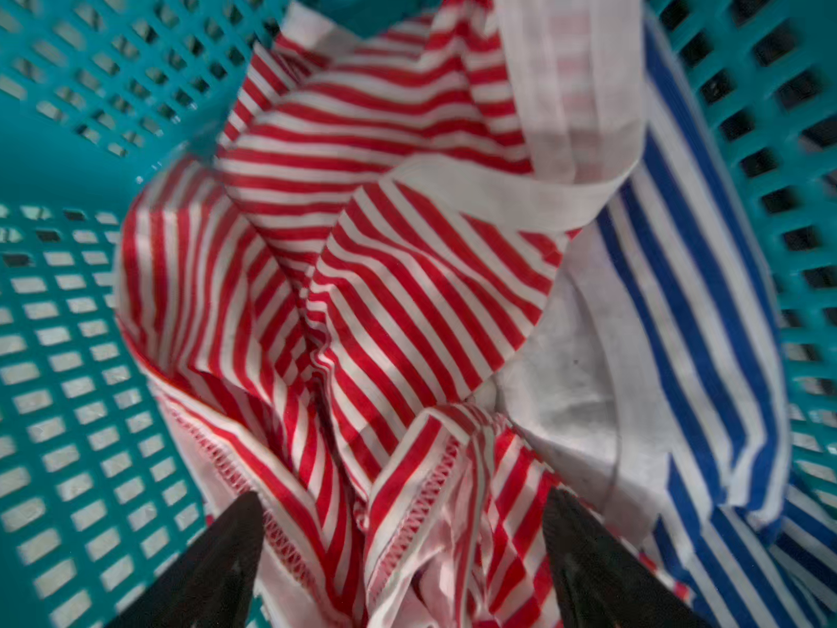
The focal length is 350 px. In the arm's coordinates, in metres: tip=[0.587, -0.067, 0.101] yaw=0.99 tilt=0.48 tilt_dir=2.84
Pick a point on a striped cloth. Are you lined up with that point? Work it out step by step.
Striped cloth: pixel (337, 273)
Where the gripper would land: (399, 503)
Gap right in the image ≈ -0.025 m
Gap up in the image ≈ 0.062 m
Image right, in the arm's axes = (cos(yaw), sin(yaw)) = (cos(0.99), sin(0.99)) = (0.549, 0.836)
Image up, in the arm's axes = (-sin(yaw), cos(yaw)) = (-0.836, 0.549)
Move = gap right × image right + gap up × image up = -0.025 × (0.549, 0.836) + 0.062 × (-0.836, 0.549) = (-0.066, 0.013) m
Target = tip + move = (0.587, -0.067) + (-0.066, 0.013) = (0.521, -0.054) m
Length of the move = √((-0.066)² + 0.013²) = 0.067 m
Lined up (within 0.02 m)? 0.067 ≥ 0.02, so no
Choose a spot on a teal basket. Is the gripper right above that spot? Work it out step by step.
Teal basket: pixel (44, 99)
Where the gripper would land: (399, 503)
Gap right in the image ≈ -0.149 m
Gap up in the image ≈ 0.130 m
Image right, in the arm's axes = (cos(yaw), sin(yaw)) = (cos(0.99), sin(0.99)) = (0.549, 0.836)
Image up, in the arm's axes = (-sin(yaw), cos(yaw)) = (-0.836, 0.549)
Move = gap right × image right + gap up × image up = -0.149 × (0.549, 0.836) + 0.130 × (-0.836, 0.549) = (-0.190, -0.053) m
Target = tip + move = (0.587, -0.067) + (-0.190, -0.053) = (0.397, -0.120) m
Length of the move = √((-0.190)² + (-0.053)²) = 0.197 m
Lined up (within 0.02 m)? 0.197 ≥ 0.02, so no
